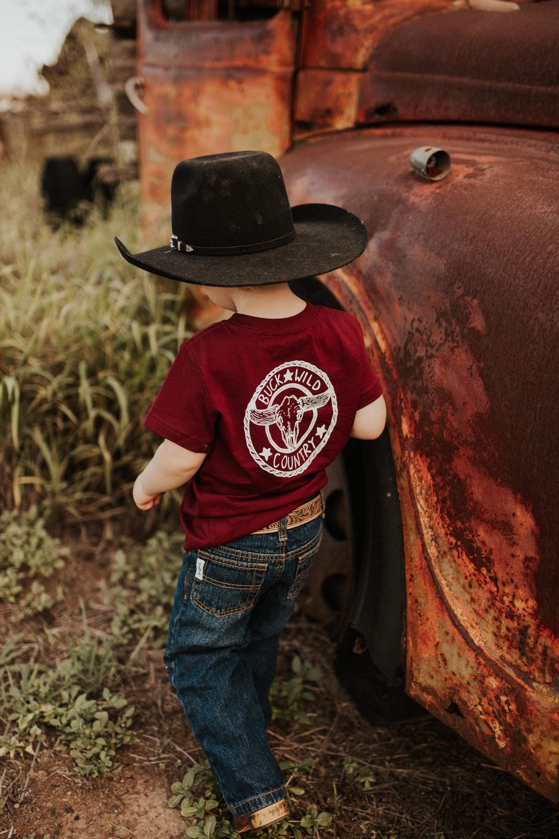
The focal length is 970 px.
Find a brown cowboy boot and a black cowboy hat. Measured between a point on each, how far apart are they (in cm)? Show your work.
Brown cowboy boot: at (260, 817), depth ≈ 127.4 cm
Black cowboy hat: at (248, 226), depth ≈ 117.0 cm
Gap in the image plane ≈ 75.8 cm
Depth gap = 127.4 − 117.0 = 10.4 cm
Total distance = √(gap in the image plane² + depth gap²) = √(75.8² + 10.4²) = 76.5 cm
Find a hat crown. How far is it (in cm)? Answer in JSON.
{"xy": [230, 203], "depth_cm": 115.9}
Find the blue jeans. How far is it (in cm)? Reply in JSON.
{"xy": [235, 653], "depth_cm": 134.3}
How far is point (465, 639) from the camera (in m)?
1.13
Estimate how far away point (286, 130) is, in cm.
175.6
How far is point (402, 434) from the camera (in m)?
1.22
